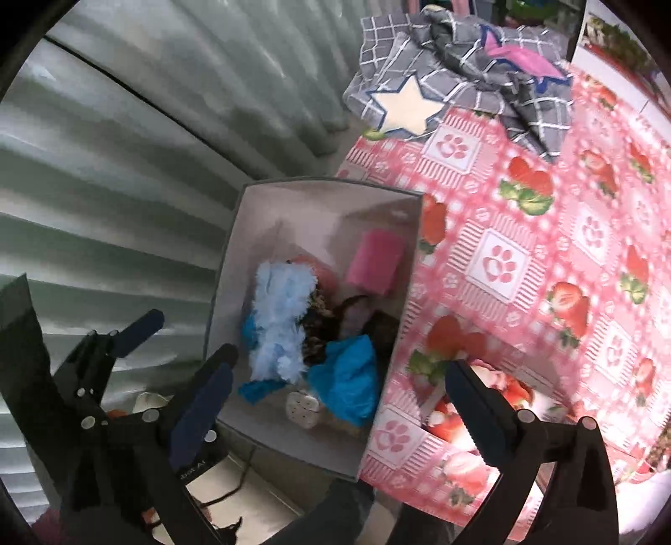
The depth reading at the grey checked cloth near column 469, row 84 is 24.6 centimetres.
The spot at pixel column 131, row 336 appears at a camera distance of 14.9 centimetres.
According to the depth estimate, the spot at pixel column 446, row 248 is 29.3 centimetres from the camera.
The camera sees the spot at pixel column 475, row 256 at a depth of 28.0 centimetres.
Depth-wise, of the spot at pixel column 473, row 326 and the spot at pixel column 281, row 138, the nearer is the spot at pixel column 473, row 326.
